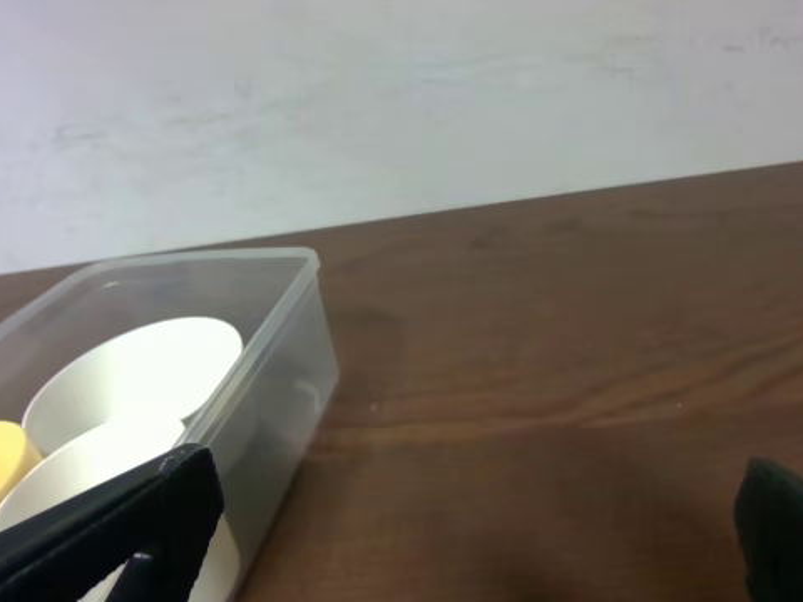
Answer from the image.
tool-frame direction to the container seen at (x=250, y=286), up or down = down
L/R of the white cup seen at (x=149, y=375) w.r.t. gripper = left
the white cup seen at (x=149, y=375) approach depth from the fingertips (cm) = 22.3
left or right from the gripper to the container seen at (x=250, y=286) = left
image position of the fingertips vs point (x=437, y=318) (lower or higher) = lower
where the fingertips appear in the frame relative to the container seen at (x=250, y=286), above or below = below
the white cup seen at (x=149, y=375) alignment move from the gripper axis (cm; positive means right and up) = (-20.8, -11.8)
